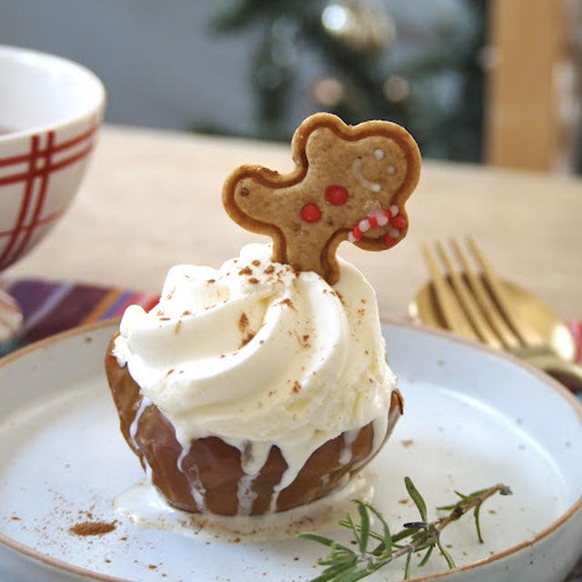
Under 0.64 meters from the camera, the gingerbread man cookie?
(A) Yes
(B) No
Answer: (A)
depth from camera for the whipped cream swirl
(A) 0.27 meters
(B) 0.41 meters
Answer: (B)
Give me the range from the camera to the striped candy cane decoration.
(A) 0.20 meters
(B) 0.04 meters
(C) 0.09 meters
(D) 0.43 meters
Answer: (D)
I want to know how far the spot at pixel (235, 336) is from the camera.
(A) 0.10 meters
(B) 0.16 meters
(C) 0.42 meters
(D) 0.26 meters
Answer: (C)
